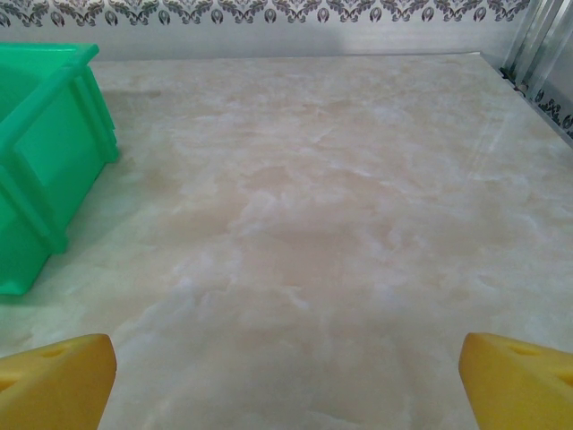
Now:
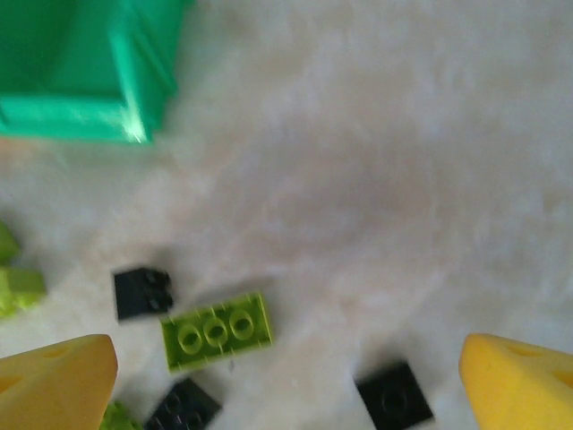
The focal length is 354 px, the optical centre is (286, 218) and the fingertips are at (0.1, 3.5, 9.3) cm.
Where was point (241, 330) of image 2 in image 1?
out of view
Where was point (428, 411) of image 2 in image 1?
out of view
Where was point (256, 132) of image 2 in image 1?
[158, 298]
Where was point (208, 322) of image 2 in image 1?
out of view
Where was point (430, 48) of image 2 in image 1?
[371, 210]
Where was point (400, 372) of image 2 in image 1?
out of view
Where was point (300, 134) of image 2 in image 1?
[216, 302]
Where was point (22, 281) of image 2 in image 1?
out of view
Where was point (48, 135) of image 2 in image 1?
out of view
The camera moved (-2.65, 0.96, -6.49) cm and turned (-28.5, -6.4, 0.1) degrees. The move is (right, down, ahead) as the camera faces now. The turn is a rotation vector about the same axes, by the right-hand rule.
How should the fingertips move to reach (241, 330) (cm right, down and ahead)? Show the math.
Match in image 1: out of view, so can't triangulate
Estimated depth ≈ 21.0 cm
Right of the camera = (x − centre x) × depth ÷ focal length = (241 − 286) × 21.0 ÷ 354 = -2.7 cm
Down from the camera = (y − centre y) × depth ÷ focal length = (330 − 218) × 21.0 ÷ 354 = 6.6 cm
Offset = (right, down, depth) − fingertips = (-2.7, 6.6, 21.0) − (0.1, 3.5, 9.3) = (-2.8, 3.1, 11.7) cm
Between the fingers? no
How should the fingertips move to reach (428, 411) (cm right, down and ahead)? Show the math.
Match in image 1: out of view, so can't triangulate
Estimated depth ≈ 18.6 cm
Right of the camera ≈ 7.6 cm
Down from the camera ≈ 10.3 cm
Offset = (right, down, depth) − fingertips = (7.6, 10.3, 18.6) − (0.1, 3.5, 9.3) = (7.5, 6.8, 9.3) cm
Between the fingers? no
